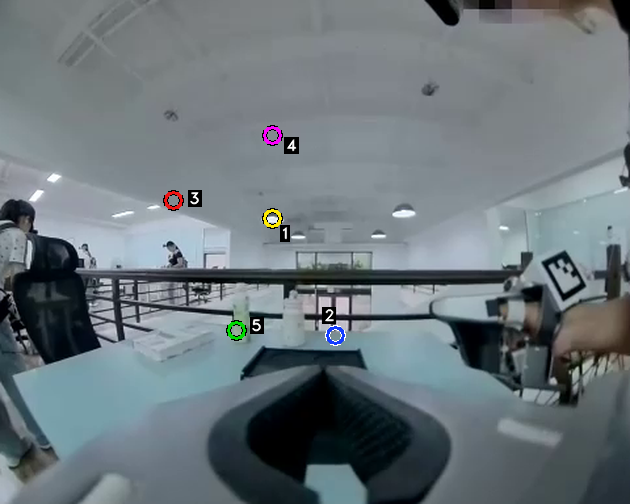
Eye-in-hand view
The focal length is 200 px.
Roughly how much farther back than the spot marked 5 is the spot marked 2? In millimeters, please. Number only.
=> 120
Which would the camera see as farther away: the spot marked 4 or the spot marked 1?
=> spot marked 1
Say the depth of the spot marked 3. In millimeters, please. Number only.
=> 3156
